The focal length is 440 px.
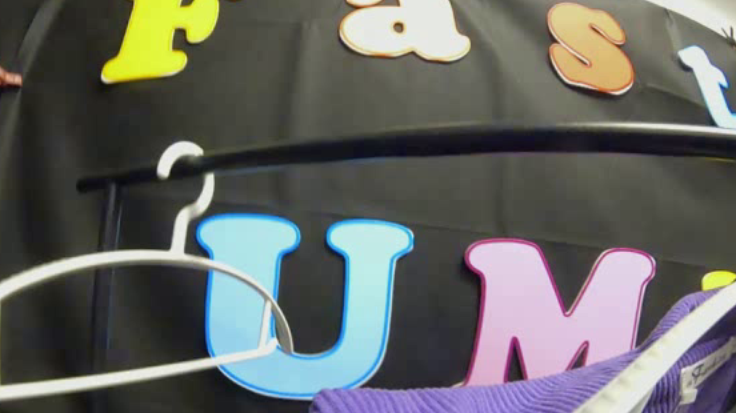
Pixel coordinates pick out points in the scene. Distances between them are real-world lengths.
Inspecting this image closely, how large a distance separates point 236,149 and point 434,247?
0.412 metres

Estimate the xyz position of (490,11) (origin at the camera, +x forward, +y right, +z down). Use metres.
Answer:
(0.756, 0.268, -0.443)

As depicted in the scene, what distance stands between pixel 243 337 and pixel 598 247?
0.590 m

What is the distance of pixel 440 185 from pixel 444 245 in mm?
103

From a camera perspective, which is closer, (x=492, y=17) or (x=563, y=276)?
(x=563, y=276)

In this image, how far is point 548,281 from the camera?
2.019 feet

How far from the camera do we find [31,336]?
1.794ft

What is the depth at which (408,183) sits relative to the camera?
64.6cm

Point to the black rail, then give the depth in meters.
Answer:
[471, 140], 0.212 meters

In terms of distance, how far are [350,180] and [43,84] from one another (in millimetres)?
689

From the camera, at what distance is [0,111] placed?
62.4 cm

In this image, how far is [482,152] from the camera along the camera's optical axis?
0.213 meters

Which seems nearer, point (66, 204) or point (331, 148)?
point (331, 148)

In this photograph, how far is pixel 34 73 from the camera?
688 millimetres

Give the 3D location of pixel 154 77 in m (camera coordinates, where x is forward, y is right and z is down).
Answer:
(0.684, -0.373, -0.284)

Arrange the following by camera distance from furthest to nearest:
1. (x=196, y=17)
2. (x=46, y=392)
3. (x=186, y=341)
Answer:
1. (x=196, y=17)
2. (x=186, y=341)
3. (x=46, y=392)

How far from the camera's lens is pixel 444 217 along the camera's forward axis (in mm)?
635

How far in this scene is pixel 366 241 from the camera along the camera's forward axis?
1.997ft

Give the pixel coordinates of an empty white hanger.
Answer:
(84,320)
